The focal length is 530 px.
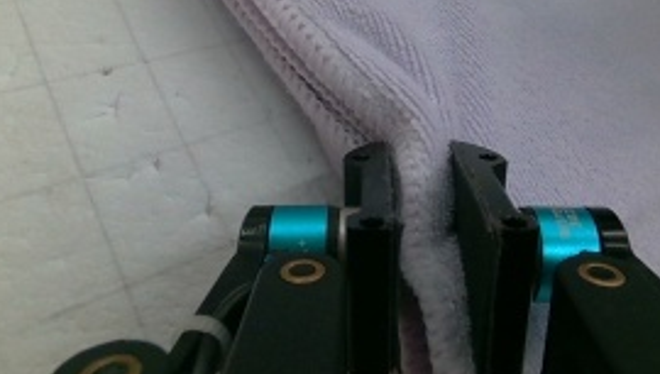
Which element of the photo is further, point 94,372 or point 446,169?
point 446,169

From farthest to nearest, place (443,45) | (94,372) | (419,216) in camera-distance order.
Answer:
(443,45)
(419,216)
(94,372)

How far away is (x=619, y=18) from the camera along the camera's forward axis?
0.171 meters

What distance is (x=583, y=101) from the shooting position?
0.484 feet

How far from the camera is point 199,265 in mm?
102

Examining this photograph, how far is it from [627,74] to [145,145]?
0.144 meters

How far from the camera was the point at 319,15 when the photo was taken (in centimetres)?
10.9

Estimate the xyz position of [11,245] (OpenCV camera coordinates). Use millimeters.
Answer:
(-55, 10, 96)

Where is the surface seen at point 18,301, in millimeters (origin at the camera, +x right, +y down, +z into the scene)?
(-51, 19, 92)

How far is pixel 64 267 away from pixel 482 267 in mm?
71

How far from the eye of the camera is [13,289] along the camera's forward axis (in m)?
0.092

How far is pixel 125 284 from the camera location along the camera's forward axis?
9.7 cm

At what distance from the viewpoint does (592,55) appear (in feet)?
0.526

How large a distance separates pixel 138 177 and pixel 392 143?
0.165 feet

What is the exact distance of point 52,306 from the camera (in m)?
0.093

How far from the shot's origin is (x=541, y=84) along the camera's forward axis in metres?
0.144

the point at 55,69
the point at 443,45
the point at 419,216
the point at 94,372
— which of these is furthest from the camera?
the point at 443,45

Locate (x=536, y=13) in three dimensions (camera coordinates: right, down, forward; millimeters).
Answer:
(65, -55, 161)

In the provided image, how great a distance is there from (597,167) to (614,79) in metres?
0.043

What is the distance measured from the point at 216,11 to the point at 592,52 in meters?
0.116

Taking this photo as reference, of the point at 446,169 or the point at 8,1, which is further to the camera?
the point at 8,1

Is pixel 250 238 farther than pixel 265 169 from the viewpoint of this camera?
No
